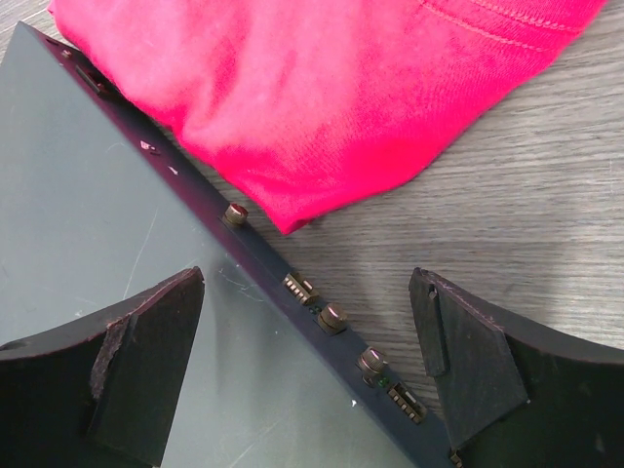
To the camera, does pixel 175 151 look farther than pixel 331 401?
Yes

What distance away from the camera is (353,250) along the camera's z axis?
0.583ft

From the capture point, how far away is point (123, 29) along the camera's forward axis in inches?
8.01

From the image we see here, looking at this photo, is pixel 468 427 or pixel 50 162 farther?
pixel 50 162

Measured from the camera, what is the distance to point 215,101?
192 millimetres

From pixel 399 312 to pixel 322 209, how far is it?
0.056 meters

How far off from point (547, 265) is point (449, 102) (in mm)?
72

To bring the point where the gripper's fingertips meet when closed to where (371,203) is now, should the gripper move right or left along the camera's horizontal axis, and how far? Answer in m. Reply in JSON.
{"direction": "right", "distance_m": 0.029}

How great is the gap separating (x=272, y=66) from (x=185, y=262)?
100mm

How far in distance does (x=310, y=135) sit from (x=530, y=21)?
9.1 centimetres

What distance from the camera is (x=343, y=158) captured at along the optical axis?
0.167m

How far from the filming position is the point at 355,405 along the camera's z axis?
0.431 feet

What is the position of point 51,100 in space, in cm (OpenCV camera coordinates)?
(-15.6, -7.9, 22.4)

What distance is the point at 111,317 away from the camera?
93mm

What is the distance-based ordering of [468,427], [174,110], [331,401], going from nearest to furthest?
[468,427]
[331,401]
[174,110]

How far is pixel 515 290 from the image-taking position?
14.7 cm

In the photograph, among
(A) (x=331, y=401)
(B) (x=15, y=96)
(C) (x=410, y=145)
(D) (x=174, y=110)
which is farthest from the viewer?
(B) (x=15, y=96)

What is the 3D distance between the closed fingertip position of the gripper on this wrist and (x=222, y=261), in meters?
0.037

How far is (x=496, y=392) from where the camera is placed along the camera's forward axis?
0.265 feet

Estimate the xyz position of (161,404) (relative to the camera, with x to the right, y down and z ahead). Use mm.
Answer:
(-44, 49, 109)

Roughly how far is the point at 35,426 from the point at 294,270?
13.4 cm

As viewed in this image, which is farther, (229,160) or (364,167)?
(229,160)

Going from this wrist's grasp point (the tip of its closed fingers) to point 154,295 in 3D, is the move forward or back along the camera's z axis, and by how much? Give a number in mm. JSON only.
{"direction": "back", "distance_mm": 41}

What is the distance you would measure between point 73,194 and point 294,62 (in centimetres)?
14.2

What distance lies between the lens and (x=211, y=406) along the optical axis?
0.159 m

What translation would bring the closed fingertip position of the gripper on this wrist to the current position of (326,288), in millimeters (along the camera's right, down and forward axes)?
(9, 8, 34)

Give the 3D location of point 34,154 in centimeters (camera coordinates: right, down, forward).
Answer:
(-17.0, -4.8, 23.0)
